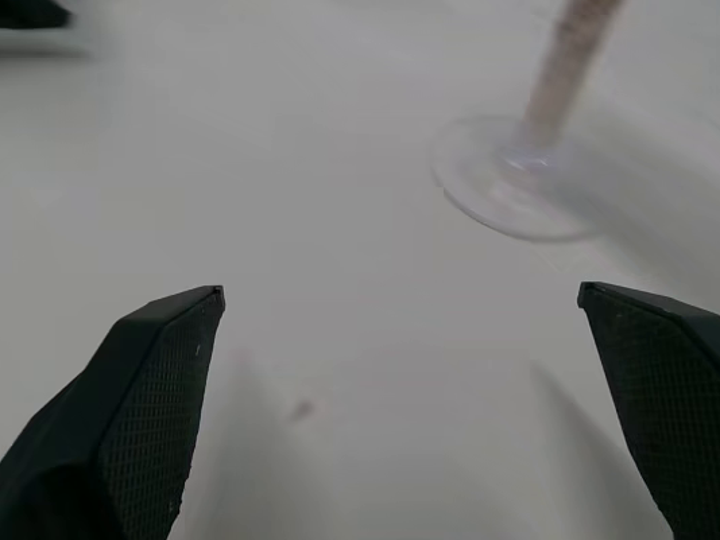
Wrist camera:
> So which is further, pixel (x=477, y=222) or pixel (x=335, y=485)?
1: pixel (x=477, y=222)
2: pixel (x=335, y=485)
1
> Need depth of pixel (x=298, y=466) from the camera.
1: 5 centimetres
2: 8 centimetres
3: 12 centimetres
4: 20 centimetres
3
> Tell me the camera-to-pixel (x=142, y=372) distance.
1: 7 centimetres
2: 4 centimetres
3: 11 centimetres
1
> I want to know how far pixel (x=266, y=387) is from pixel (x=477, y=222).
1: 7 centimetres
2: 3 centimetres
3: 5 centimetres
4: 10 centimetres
4
